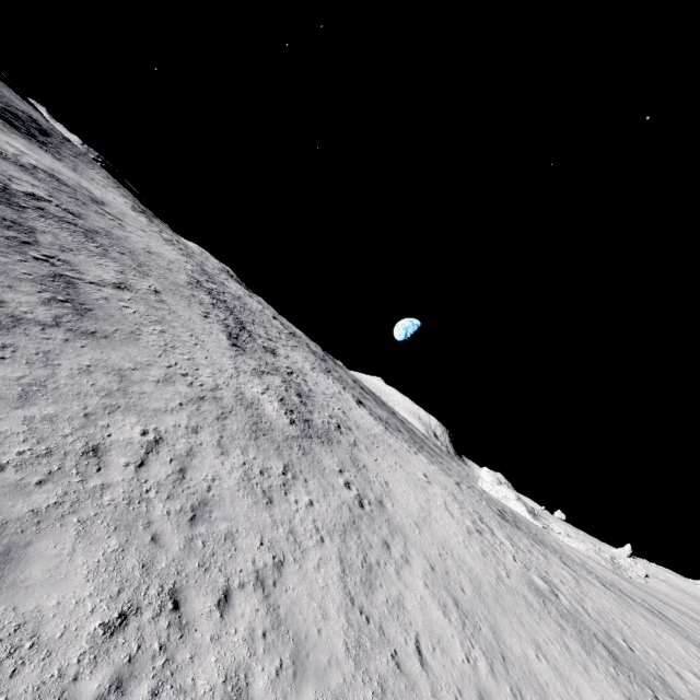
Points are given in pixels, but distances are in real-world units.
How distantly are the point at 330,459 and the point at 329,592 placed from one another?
8116 millimetres

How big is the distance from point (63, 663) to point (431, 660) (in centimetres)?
878

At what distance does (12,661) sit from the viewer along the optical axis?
4.82m

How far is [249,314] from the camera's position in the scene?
44.7m

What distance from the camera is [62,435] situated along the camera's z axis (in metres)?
8.46

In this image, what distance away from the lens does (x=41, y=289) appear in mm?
13406

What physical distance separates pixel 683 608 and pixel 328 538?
213 feet

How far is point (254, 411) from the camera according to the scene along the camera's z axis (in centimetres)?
1680

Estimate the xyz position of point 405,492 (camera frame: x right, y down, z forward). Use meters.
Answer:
(3.18, 8.22, 20.16)

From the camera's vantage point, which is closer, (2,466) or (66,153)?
(2,466)

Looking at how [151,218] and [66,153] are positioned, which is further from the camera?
[151,218]

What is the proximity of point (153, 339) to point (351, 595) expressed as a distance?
13.5m

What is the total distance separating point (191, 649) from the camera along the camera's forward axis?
20.7ft

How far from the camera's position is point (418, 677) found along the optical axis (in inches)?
348

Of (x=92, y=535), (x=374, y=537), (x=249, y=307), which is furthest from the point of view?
(x=249, y=307)

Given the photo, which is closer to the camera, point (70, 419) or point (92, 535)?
point (92, 535)

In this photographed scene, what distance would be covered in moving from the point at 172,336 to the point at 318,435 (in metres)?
9.43

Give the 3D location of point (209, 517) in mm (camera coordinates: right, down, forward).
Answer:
(-3686, 4403, 9180)

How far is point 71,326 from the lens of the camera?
12.7 meters

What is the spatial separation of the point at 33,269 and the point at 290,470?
43.6ft

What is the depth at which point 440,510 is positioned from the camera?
21141 mm

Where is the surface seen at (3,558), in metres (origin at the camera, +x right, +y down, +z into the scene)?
(-5.65, 3.40, 5.71)

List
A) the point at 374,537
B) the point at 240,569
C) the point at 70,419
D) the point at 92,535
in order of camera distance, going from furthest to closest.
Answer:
the point at 374,537
the point at 70,419
the point at 240,569
the point at 92,535
